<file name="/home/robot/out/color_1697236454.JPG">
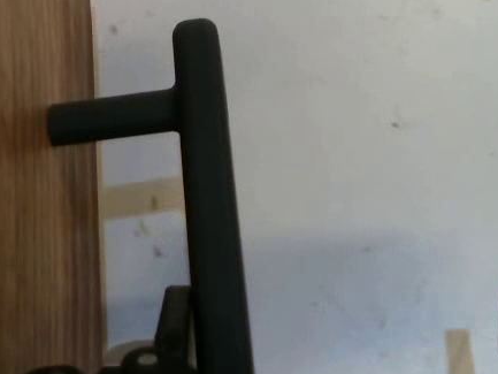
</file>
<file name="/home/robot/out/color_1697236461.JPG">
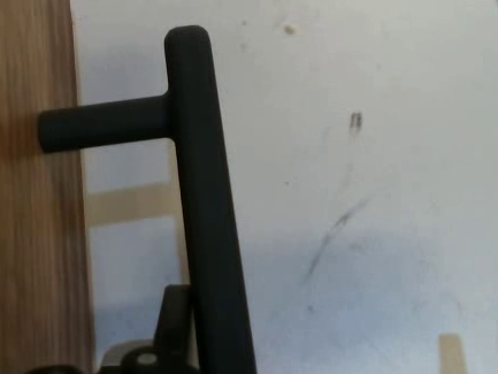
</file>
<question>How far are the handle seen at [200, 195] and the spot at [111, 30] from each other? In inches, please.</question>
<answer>5.7 in</answer>
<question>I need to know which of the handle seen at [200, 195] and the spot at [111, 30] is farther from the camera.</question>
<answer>I'd go with the spot at [111, 30].</answer>
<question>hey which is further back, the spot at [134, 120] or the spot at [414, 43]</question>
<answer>The spot at [414, 43] is farther.</answer>
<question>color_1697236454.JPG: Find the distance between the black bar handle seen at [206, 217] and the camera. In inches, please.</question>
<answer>Looks like 7.1 in.</answer>
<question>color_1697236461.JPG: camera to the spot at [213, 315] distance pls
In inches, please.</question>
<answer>Close to 6.7 in.</answer>
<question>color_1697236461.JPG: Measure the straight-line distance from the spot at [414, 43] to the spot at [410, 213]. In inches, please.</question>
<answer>They're about 2.9 in apart.</answer>
